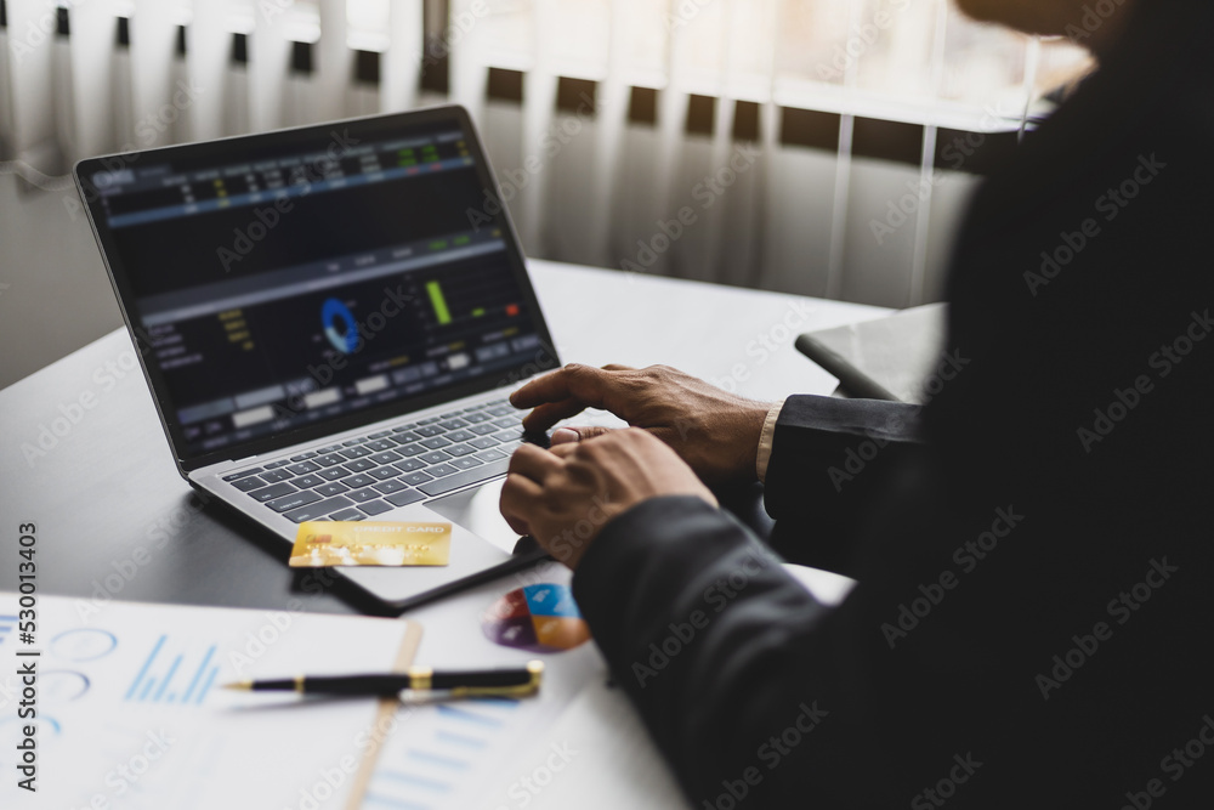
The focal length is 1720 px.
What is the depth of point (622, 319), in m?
1.25
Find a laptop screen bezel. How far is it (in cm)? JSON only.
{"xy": [288, 145], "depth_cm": 105.2}
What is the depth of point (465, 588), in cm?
87.9
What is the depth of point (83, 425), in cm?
104.0
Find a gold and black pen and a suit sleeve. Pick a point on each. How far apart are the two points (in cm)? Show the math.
Gold and black pen: pixel (408, 683), depth ≈ 80.3 cm
Suit sleeve: pixel (833, 471), depth ≈ 96.3 cm
Offset across the image ≈ 23.8 cm
Depth offset = 96.3 - 80.3 = 16.0 cm
Total distance = √(offset across the image² + depth offset²) = √(23.8² + 16.0²) = 28.7 cm
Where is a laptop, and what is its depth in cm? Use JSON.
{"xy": [330, 324], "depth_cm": 104.3}
